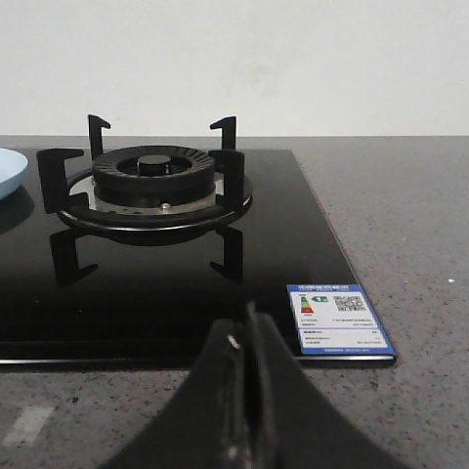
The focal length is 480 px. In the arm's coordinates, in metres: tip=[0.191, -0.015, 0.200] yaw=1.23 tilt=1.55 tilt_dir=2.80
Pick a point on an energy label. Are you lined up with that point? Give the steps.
Energy label: at (339, 319)
Where the gripper would land, going straight down: below the picture
Offset right in the picture ≈ 0.052 m
Offset up in the picture ≈ 0.129 m
Picture right, in the arm's axes = (cos(yaw), sin(yaw)) = (cos(1.23), sin(1.23)) = (0.334, 0.942)
Picture up, in the arm's axes = (-sin(yaw), cos(yaw)) = (-0.942, 0.334)
Move = offset right × picture right + offset up × picture up = 0.052 × (0.334, 0.942) + 0.129 × (-0.942, 0.334) = (-0.104, 0.092) m
Target = tip + move = (0.191, -0.015) + (-0.104, 0.092) = (0.087, 0.077) m
Distance to move = √((-0.104)² + 0.092²) = 0.139 m
Lined up (within 0.02 m)? 0.139 ≥ 0.02, so no
